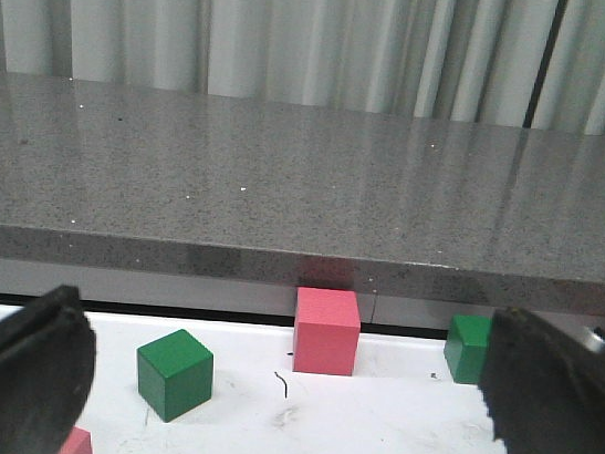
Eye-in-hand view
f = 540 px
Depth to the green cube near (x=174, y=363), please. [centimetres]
45.8
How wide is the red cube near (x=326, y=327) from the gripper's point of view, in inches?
2.4
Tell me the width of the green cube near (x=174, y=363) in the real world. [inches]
2.9
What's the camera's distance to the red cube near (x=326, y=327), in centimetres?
50.9
